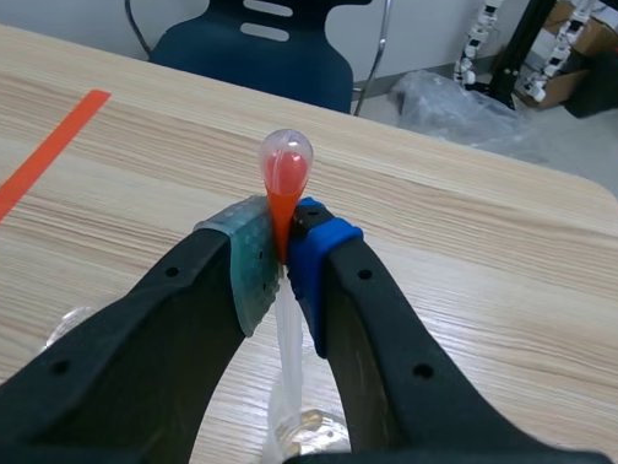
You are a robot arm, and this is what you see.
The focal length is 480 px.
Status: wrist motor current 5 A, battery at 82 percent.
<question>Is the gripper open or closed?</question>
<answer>It is closed around an object.</answer>
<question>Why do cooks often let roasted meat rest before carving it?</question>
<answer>Resting helps the meat keep more of its juices when it is cut.</answer>
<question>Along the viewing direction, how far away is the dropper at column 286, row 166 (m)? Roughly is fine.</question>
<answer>0.11</answer>
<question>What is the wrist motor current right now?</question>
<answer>5 A</answer>
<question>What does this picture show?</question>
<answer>A black robot gripper holds a plastic dropper with red-orange liquid in its bulb over a light wooden table.</answer>
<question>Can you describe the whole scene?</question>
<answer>A light wood-grain table fills most of the view, with a strip of red-orange tape on the left and clear containers partly hidden by the gripper. A dark blue chair stands behind the table. On the floor at the back right are clear plastic wrapping and cardboard.</answer>
